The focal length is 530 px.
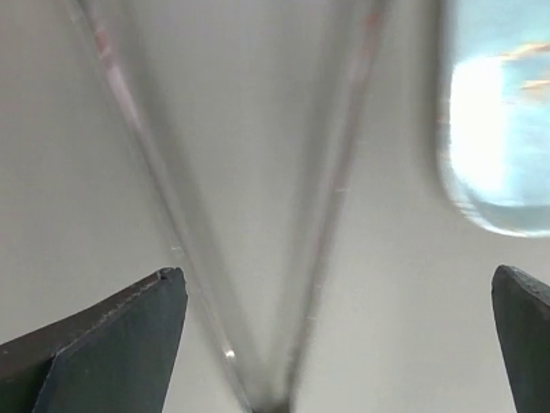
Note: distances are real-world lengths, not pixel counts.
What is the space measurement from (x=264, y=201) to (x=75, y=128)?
0.09m

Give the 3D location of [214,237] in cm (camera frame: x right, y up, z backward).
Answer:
(-2.8, -1.5, -25.8)

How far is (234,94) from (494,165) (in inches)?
5.25

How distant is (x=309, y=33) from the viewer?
0.24 metres

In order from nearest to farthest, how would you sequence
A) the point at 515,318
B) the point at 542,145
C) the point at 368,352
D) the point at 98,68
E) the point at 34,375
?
the point at 34,375 < the point at 515,318 < the point at 98,68 < the point at 542,145 < the point at 368,352

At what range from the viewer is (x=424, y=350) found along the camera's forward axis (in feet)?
0.94

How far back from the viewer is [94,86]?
9.32 inches

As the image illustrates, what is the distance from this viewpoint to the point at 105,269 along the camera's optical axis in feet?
0.84

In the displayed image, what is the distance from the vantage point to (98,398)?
0.333ft

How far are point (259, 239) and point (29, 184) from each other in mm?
104

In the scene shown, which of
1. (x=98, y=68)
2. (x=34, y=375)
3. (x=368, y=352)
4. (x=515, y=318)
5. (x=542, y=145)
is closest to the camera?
(x=34, y=375)

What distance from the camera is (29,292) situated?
25.6cm

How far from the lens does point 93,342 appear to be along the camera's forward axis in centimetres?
10.0

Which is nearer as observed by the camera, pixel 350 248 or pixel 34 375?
pixel 34 375

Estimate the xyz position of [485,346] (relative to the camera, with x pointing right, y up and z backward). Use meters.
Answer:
(0.119, -0.080, -0.290)

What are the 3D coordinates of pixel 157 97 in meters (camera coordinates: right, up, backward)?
(-0.051, 0.048, -0.240)

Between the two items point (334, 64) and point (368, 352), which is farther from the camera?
point (368, 352)

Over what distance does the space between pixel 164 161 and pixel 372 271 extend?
116mm

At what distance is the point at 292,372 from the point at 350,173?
0.11 metres

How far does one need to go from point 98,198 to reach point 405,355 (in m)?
0.18

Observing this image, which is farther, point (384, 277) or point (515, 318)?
point (384, 277)

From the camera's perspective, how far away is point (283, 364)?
279mm

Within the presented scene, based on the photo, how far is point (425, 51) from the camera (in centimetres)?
24.5
